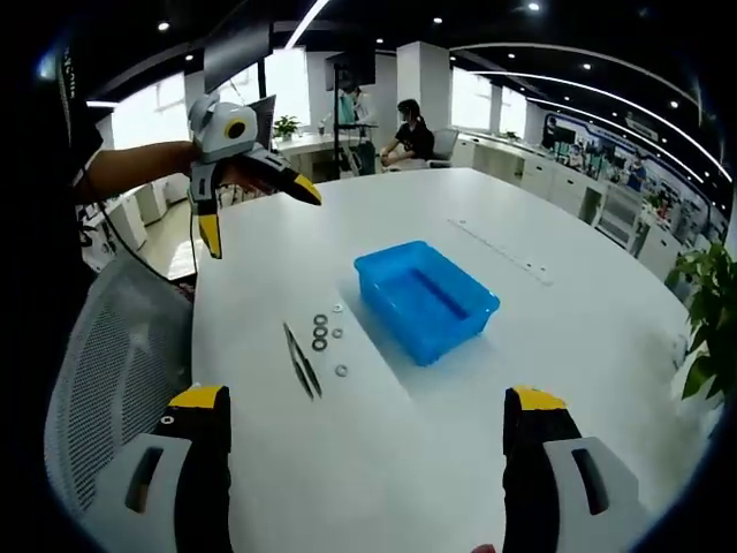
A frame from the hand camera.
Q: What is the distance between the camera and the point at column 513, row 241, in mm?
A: 492 millimeters.
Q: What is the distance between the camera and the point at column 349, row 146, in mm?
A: 2156 millimeters.
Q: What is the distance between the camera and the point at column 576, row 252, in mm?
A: 470 millimeters.
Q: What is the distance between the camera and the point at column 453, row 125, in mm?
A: 3902 millimeters.
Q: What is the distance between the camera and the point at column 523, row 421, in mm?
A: 67 millimeters.
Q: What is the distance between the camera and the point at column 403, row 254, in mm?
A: 369 millimeters.
